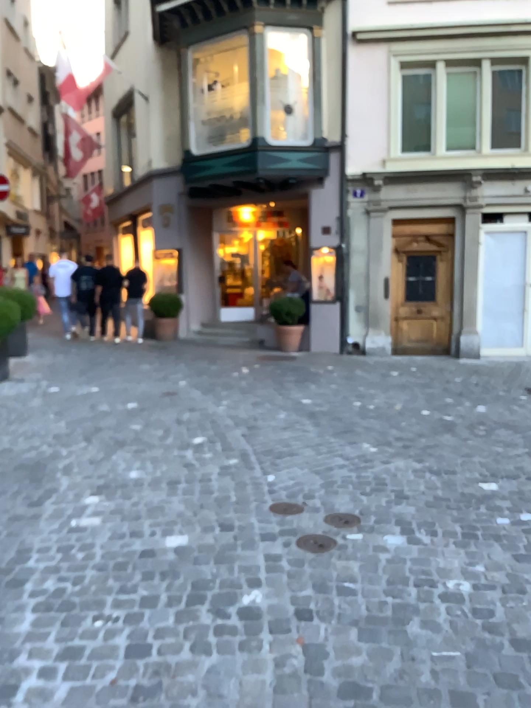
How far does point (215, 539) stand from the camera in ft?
9.78

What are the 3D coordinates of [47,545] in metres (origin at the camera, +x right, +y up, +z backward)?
(-1.07, -0.98, -2.95)

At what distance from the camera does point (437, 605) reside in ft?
7.66

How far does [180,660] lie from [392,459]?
8.29ft

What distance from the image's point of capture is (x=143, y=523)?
3199 millimetres

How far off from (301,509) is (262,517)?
0.25m

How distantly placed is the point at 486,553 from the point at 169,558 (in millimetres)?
1468

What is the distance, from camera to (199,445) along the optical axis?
4711 mm

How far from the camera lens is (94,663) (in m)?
2.04

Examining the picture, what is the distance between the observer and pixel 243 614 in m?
2.31

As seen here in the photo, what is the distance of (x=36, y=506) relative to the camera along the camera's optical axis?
11.3 feet

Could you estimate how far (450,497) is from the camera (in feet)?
11.4

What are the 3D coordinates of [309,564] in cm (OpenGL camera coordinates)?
(21, -98, -271)

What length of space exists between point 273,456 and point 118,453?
1168 millimetres

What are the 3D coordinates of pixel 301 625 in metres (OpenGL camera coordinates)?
(0.14, -1.04, -2.23)

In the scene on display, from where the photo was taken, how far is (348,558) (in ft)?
9.02
